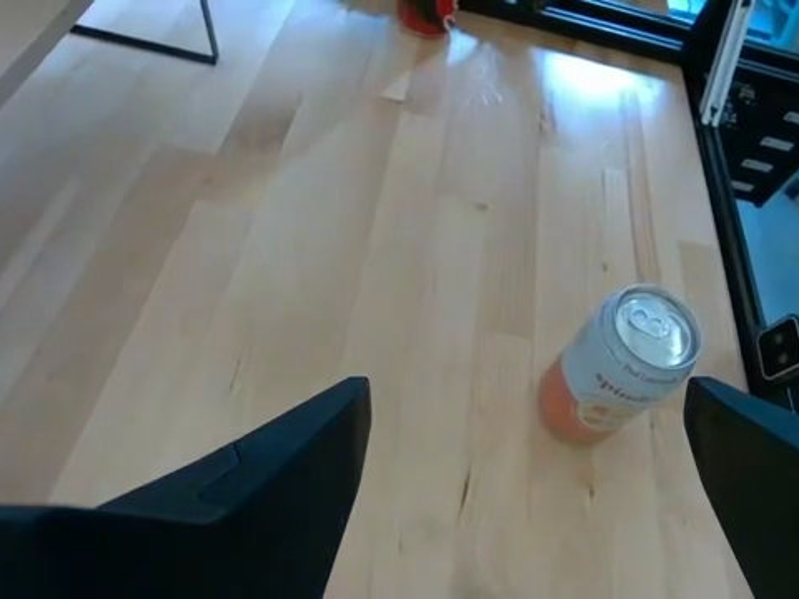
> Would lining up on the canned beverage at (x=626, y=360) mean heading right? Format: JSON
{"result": true}
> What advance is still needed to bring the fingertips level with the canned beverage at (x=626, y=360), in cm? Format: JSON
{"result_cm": 17.1}
